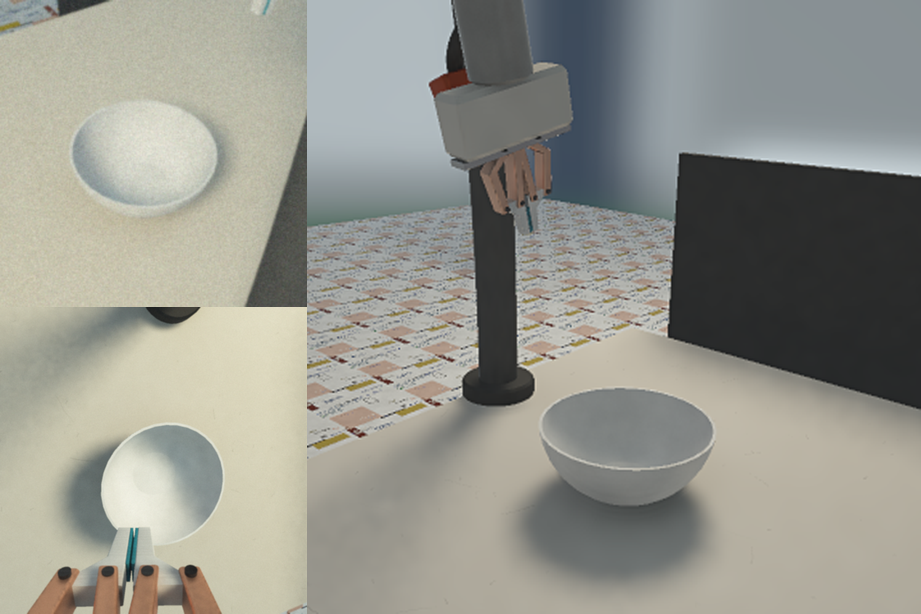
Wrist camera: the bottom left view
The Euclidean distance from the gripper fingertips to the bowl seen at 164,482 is 27.5 centimetres.
